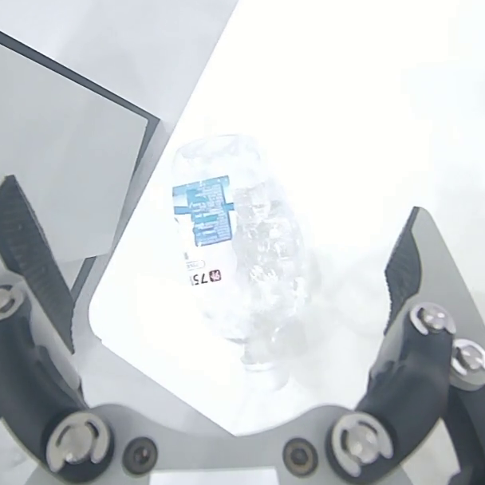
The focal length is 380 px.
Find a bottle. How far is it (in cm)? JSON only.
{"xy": [246, 262], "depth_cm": 26.3}
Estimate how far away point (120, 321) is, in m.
0.331
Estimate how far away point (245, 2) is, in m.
0.323
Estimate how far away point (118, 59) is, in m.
1.051
